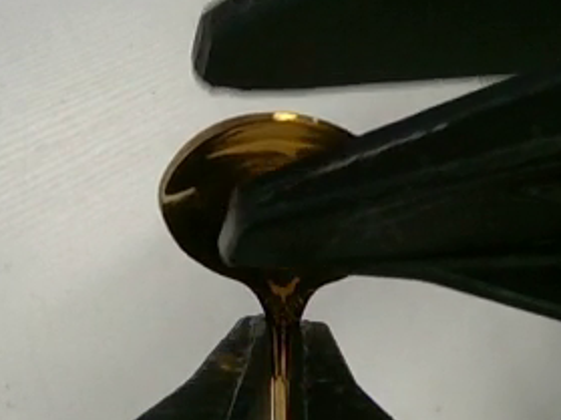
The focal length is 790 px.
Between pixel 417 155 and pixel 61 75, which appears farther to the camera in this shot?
pixel 61 75

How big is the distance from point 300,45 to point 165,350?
31.6 centimetres

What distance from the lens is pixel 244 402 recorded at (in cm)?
10.4

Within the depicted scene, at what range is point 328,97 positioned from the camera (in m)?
0.48

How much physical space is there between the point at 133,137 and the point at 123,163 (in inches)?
0.59

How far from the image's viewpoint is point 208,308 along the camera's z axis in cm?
41.6

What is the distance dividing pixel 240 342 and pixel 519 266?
0.154 feet

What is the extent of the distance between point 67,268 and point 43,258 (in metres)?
0.01

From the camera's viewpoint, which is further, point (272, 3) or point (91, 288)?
point (91, 288)

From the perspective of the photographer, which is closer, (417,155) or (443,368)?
(417,155)

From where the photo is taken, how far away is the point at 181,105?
16.54 inches

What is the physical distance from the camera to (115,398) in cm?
38.0

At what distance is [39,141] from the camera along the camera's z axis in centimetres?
37.3

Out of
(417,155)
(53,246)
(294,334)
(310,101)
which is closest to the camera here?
(417,155)

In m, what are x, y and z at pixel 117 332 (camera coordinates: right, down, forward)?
(-0.079, 0.060, 0.385)

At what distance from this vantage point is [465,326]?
1.745 feet

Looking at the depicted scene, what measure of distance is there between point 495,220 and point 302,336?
4.6 centimetres

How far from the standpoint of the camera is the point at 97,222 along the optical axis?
38.5cm

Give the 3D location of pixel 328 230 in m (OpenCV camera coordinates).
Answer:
(0.006, 0.002, 0.092)

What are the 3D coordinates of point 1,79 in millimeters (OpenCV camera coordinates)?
(-127, -59, 366)

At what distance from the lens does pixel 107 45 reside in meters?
0.40

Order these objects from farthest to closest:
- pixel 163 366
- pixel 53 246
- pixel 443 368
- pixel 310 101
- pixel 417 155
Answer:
pixel 443 368, pixel 310 101, pixel 163 366, pixel 53 246, pixel 417 155
